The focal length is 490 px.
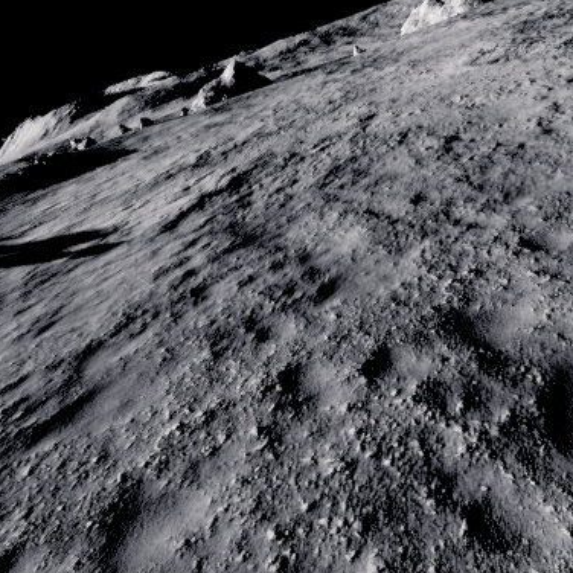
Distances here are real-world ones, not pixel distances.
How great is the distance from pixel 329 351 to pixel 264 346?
102 centimetres

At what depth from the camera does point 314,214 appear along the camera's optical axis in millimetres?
11735

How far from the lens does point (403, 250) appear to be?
324 inches

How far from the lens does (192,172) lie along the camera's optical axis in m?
23.9

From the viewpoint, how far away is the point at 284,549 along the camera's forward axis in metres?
3.68

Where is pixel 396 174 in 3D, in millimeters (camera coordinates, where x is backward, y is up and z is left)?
(-12493, 2898, -2874)

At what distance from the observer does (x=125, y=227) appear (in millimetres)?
17026

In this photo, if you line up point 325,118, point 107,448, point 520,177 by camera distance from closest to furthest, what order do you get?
point 107,448, point 520,177, point 325,118

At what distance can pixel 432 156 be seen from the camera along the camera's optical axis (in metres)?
12.9

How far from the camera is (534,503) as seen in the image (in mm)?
3426

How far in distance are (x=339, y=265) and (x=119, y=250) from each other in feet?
26.4

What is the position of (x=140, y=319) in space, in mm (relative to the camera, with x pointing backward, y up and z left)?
(-8861, -585, 2587)

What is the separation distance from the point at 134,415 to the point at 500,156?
9.61 metres

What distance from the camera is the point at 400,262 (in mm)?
7858

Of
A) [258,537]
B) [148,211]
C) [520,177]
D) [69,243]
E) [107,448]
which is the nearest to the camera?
[258,537]

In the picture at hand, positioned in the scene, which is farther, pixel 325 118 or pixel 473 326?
pixel 325 118

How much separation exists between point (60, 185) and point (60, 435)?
39.0 m

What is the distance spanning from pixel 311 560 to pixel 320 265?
5744 mm

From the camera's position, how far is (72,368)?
307 inches

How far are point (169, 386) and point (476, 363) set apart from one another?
379 cm

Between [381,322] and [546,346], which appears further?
[381,322]

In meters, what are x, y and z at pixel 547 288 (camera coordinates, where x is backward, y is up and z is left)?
(-5.88, -0.03, -3.24)

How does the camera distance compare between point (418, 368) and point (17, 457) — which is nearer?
point (418, 368)
